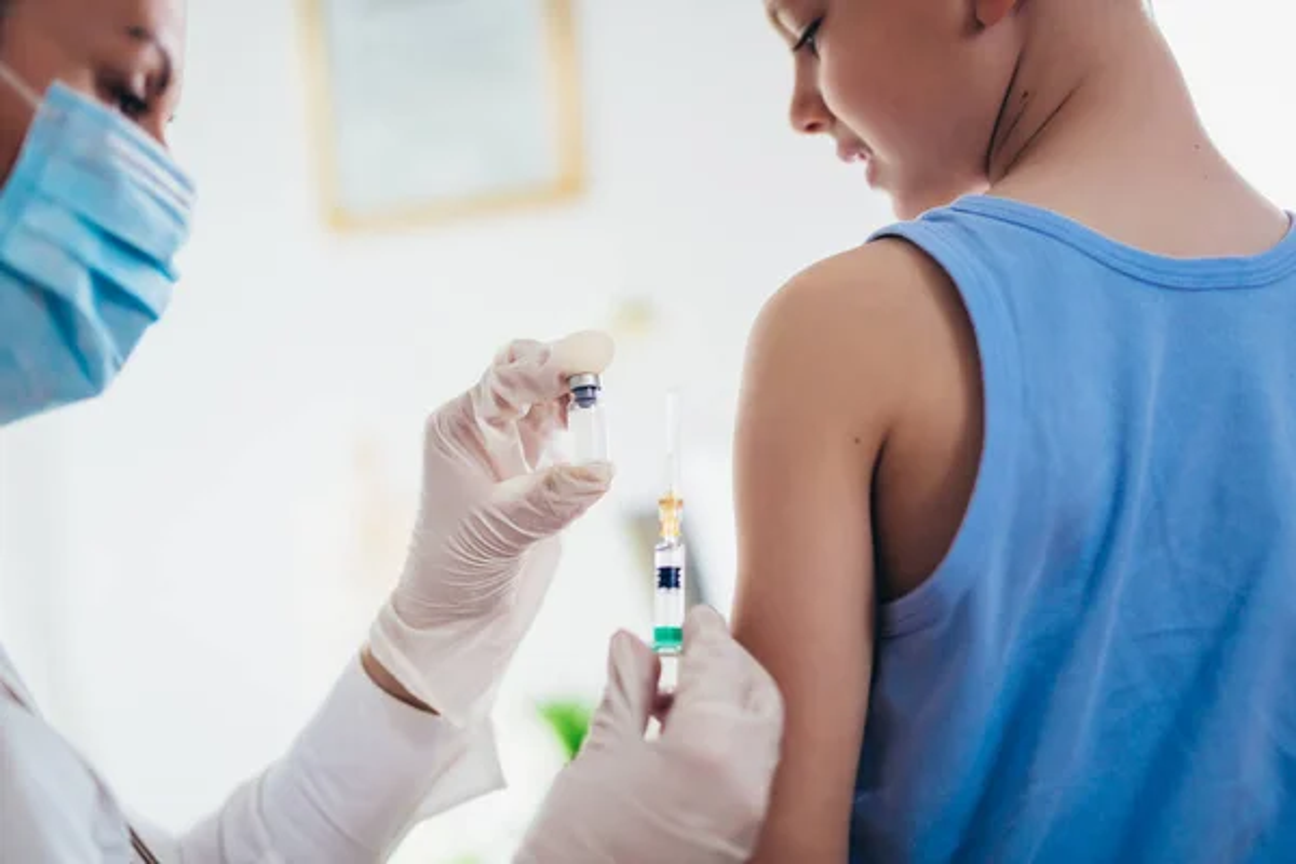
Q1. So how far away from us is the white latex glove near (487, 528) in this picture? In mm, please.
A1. Roughly 599mm.

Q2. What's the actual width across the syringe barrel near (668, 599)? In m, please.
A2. Roughly 0.011m.

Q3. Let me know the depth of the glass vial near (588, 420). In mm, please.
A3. Roughly 605mm.

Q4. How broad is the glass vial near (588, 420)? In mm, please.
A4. Roughly 16mm.

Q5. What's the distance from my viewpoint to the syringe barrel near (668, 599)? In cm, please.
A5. Roughly 52.8cm.

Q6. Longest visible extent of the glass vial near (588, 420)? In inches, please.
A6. Roughly 1.5in.

